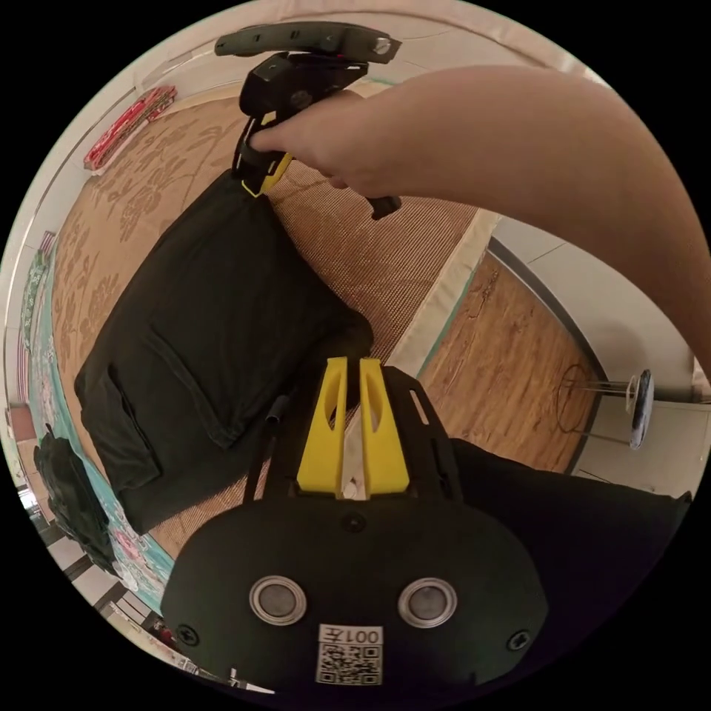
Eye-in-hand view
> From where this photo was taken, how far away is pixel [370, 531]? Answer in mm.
44
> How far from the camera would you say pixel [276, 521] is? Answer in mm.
45
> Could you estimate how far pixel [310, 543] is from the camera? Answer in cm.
4.1
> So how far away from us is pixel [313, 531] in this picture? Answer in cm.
4.4
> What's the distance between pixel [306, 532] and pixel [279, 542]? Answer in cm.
0.8
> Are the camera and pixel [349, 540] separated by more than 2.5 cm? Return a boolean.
True
